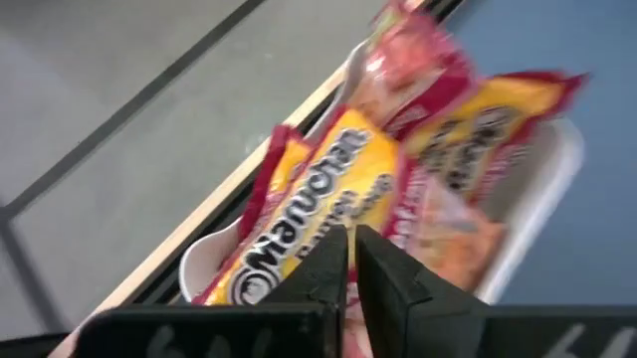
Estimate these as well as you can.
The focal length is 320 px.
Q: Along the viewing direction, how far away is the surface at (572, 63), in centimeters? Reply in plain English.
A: Along the camera's viewing axis, the surface at (572, 63) is 26.6 centimeters out.
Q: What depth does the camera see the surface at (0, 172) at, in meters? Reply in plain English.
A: The surface at (0, 172) is at a depth of 1.361 meters.
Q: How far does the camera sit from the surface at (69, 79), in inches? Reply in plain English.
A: The camera is separated from the surface at (69, 79) by 58.3 inches.
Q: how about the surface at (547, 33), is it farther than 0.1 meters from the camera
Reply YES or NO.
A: YES
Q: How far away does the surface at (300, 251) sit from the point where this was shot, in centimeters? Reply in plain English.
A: From where the picture was taken, the surface at (300, 251) is about 13.8 centimeters away.
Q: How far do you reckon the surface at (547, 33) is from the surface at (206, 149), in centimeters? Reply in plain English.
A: A straight line from the surface at (547, 33) to the surface at (206, 149) would be 119.0 centimeters long.
